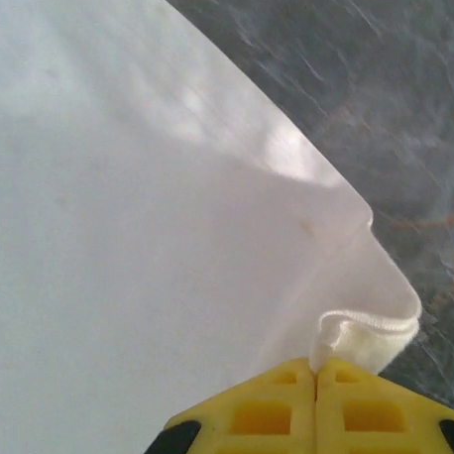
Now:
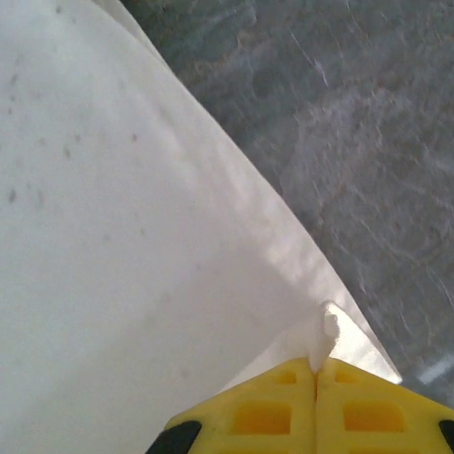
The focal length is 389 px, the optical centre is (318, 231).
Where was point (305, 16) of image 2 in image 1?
out of view
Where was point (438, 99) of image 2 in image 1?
out of view
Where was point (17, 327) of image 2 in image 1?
out of view
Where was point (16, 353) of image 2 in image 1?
out of view
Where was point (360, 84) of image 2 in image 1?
out of view
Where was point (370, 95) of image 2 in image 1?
out of view
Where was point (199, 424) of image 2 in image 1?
on the gripper
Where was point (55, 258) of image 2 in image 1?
out of view
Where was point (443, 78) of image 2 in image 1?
out of view
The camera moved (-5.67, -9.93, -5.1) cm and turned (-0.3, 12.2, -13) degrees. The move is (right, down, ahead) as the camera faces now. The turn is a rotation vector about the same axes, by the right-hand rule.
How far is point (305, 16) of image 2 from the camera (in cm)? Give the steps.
In image 1: out of view, so can't triangulate
Depth ≈ 17.6 cm
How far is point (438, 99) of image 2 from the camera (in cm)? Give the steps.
In image 1: out of view, so can't triangulate
Depth ≈ 18.0 cm
